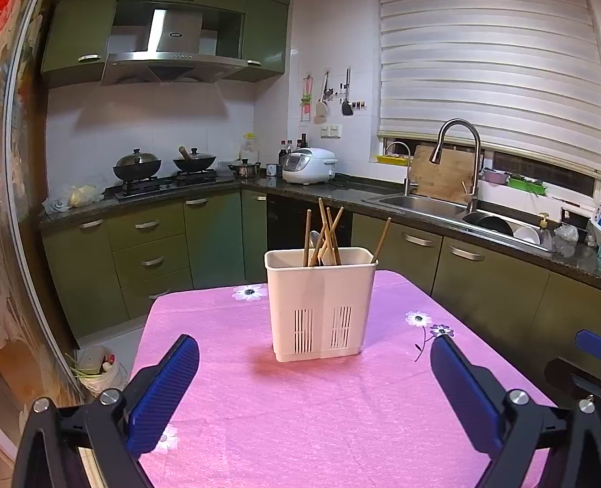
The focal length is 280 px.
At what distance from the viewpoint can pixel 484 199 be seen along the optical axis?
1.204 m

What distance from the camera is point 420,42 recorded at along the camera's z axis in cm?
126.6

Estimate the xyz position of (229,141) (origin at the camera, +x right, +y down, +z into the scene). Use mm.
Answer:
(-601, -865, 2218)

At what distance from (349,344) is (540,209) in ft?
4.154

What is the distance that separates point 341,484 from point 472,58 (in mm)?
1785

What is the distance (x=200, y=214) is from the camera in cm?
163.2

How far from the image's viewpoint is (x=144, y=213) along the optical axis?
4.552ft

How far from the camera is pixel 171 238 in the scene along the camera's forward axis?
5.047 ft

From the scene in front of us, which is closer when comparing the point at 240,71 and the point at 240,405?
the point at 240,405

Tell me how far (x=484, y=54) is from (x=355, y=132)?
39.06 inches

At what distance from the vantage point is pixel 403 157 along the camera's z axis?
5.100 feet

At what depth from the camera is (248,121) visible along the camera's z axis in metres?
2.296

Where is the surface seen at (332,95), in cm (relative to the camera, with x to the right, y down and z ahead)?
(21.1, -104.2, 177.4)

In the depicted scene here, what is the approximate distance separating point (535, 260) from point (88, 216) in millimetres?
1914

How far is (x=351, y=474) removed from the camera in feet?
0.711

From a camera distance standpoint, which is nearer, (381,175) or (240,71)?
(381,175)
